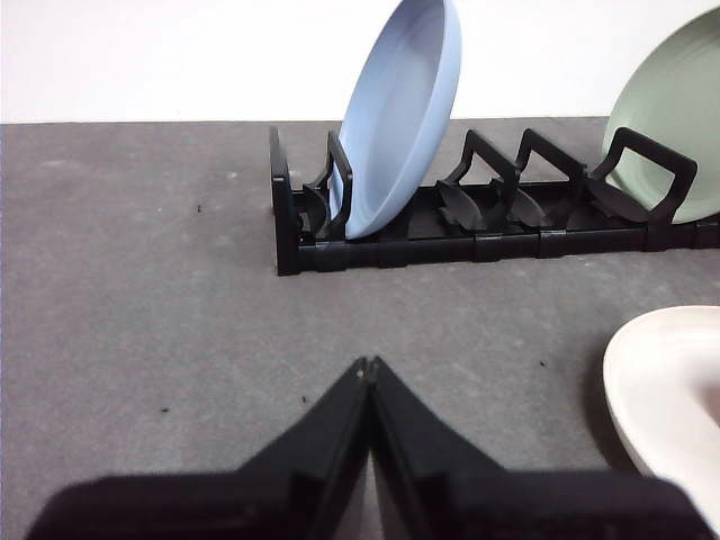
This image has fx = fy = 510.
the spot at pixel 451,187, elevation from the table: 0.027 m.
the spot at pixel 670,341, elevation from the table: 0.020 m.
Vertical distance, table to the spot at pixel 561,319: 0.000 m.
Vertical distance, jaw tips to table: 0.119 m.
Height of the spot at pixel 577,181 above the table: 0.063 m.
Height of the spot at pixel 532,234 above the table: 0.018 m.
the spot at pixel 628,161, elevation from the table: 0.044 m.
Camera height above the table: 0.213 m.
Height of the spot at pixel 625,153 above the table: 0.052 m.
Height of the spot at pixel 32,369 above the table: 0.000 m.
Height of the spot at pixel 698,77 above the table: 0.125 m.
